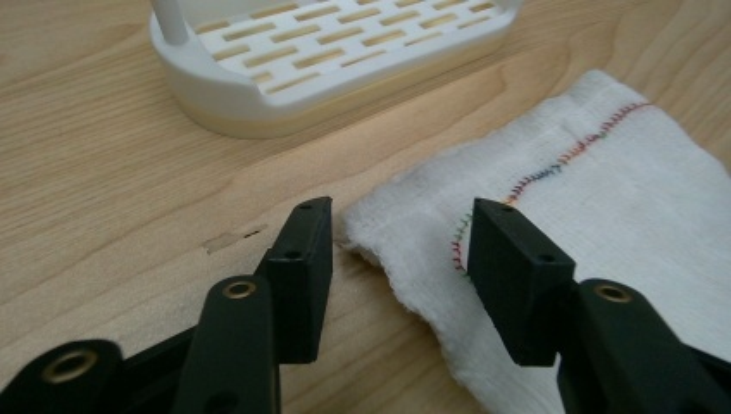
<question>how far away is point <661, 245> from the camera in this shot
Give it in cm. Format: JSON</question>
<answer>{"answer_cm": 12.6}</answer>
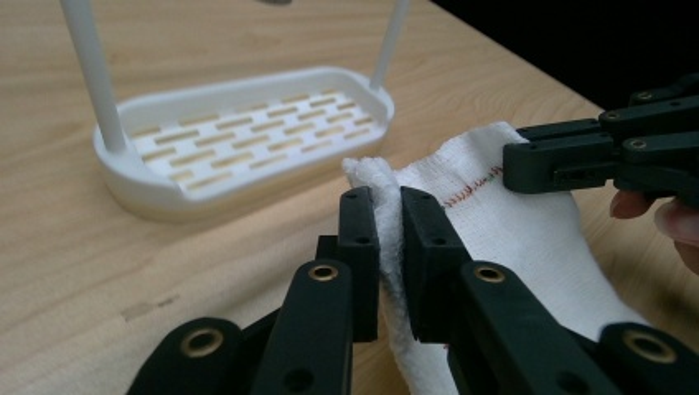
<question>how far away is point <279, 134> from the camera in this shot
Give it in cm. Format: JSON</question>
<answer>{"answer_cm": 20.3}</answer>
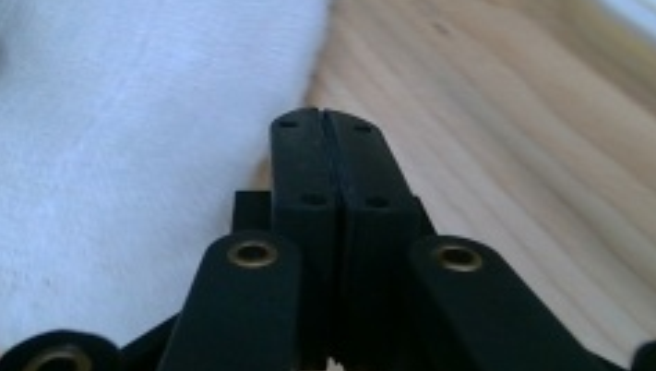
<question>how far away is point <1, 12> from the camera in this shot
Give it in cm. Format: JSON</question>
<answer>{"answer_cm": 16.6}</answer>
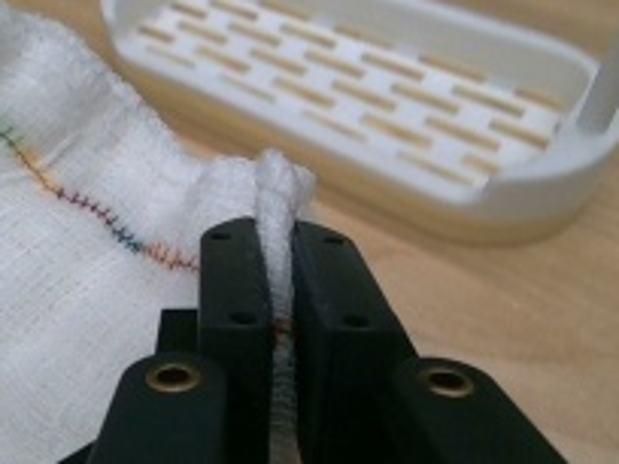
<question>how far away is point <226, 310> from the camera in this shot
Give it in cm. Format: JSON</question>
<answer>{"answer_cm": 7.7}</answer>
